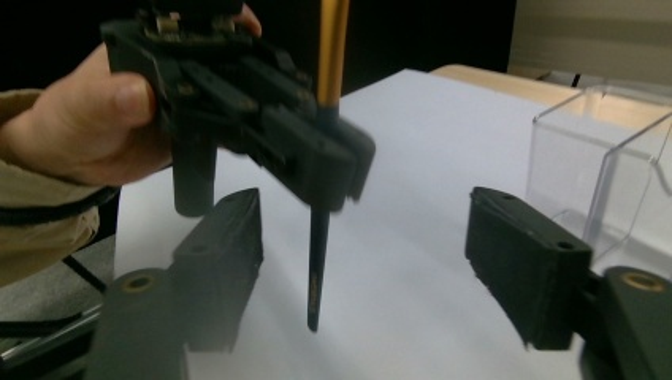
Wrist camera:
i need the depth for the spot at (x=463, y=108)
About 44.7 cm from the camera.
Find the depth of the spot at (x=596, y=174).
That's 17.8 cm.
How much more depth does the spot at (x=27, y=322) have than the spot at (x=92, y=132)?
The spot at (x=27, y=322) is 99.8 cm farther back.
What's the camera depth reading for the spot at (x=278, y=330)?
It's 24.0 cm away.
Could you estimate how far the spot at (x=466, y=209) is from the camera?
Roughly 29.5 cm from the viewpoint.
dist the spot at (x=596, y=174) to the spot at (x=278, y=330)?
It's about 21.5 cm.
